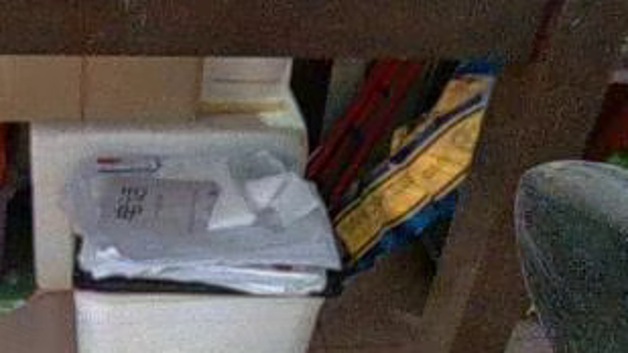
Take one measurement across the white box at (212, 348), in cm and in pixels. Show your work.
Real size ~ 29.1 cm
Edges: (78, 345), (306, 351)
Apparent size = sqrt((306 - 78)**2 + (351 - 345)**2) = 228 px
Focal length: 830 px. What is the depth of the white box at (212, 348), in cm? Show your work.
Distance = focal length * real size / apparent size = 830 * 29.1 / 228 = 105.9 cm
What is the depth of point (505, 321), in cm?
78.2
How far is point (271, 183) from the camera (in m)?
1.047
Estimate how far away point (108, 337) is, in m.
1.015
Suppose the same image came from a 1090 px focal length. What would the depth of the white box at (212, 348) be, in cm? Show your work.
Distance = focal length * real size / apparent size = 1090 * 29.1 / 228 = 139.1 cm
